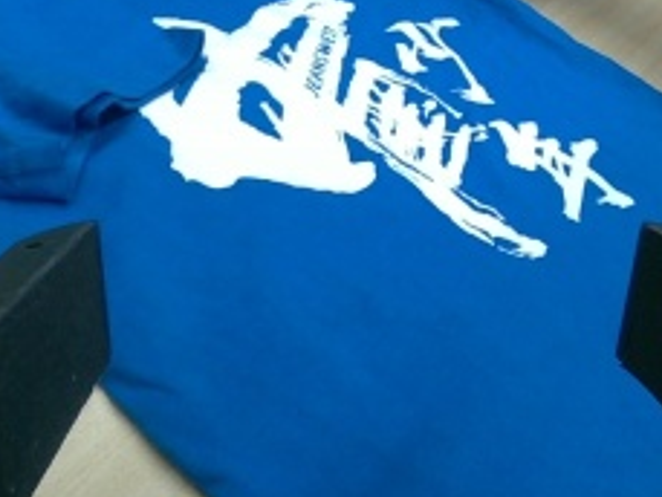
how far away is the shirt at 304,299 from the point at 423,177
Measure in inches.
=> 3.1
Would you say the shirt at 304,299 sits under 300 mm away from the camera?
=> yes
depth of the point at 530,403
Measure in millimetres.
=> 189
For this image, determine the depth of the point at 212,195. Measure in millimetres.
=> 208
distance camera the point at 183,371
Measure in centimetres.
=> 16.5
